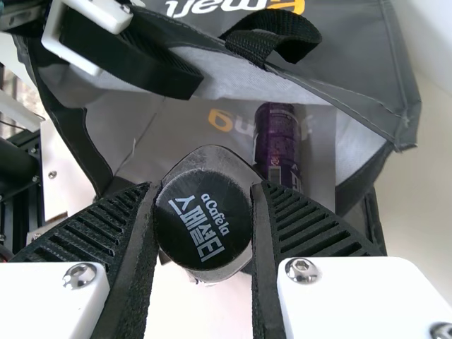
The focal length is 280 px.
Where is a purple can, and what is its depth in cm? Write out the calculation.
Position in the image: (277, 132)
Edge pixels: (254, 147), (300, 146)
Span in the image = √((300 - 254)² + (147 - 146)²) = 46 px
Actual span ≈ 5.1 cm
Distance from the camera = focal length × actual span / span in the image = 280 × 5.1 / 46 = 31.0 cm
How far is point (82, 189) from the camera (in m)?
0.443
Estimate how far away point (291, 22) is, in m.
0.199
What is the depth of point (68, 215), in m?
0.430
